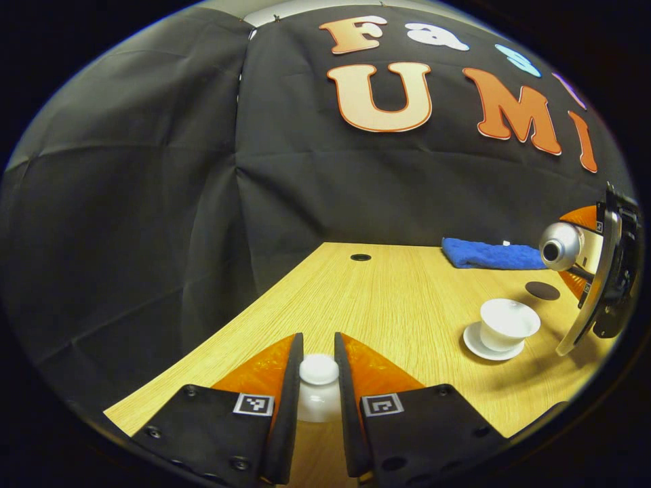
<question>How much further away from here is the point at (184, 318) than the point at (454, 341)? [cm] A rough figure will do.</question>
<answer>24</answer>
<question>How far into the scene is the point at (192, 109), counting from the camera? [cm] A rough figure will do.</question>
<answer>40</answer>
<question>What's the z-distance of the point at (234, 276) from the camera? [cm] A rough figure will do.</question>
<answer>66</answer>
<question>Looking at this photo, what's the depth of the point at (292, 379)? [cm] A rough figure will do.</question>
<answer>8</answer>
